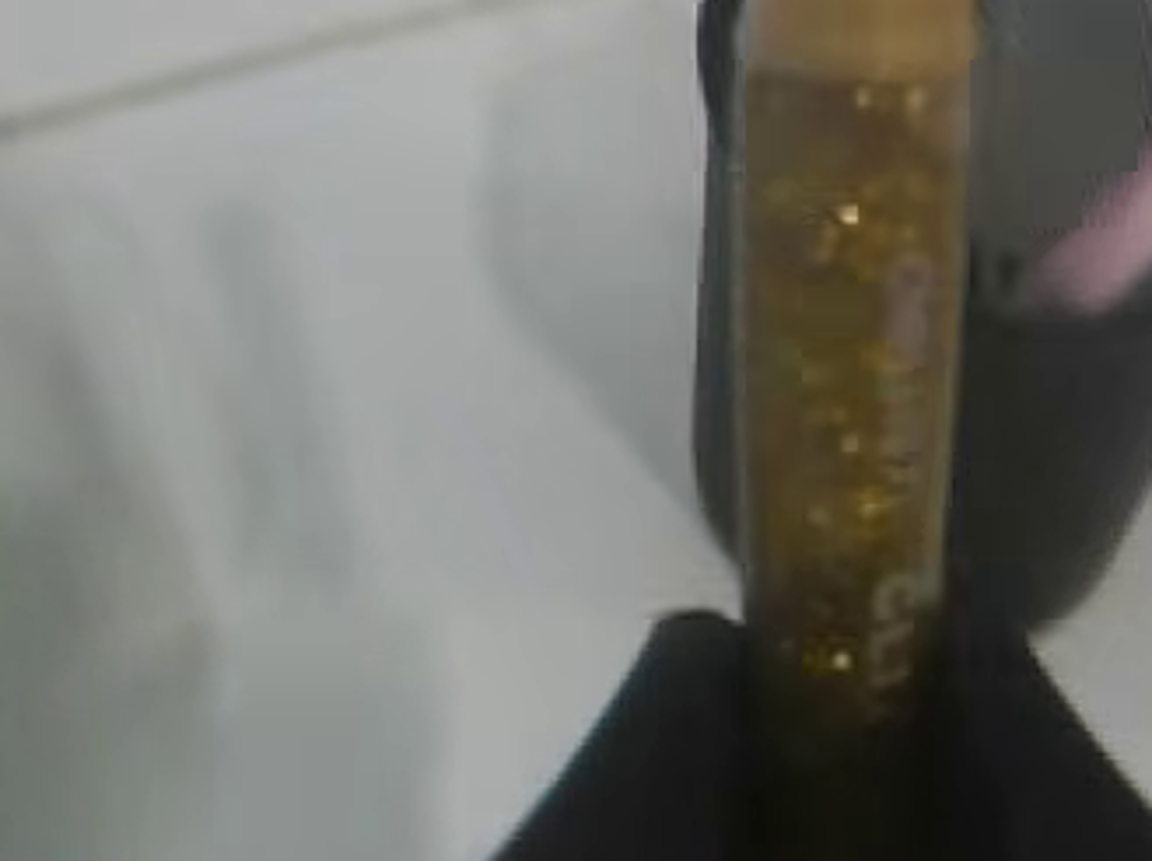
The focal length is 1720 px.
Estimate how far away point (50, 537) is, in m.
0.298
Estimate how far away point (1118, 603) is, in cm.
31.0
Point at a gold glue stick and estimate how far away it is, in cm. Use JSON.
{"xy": [863, 379], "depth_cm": 9.9}
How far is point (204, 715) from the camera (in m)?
0.283
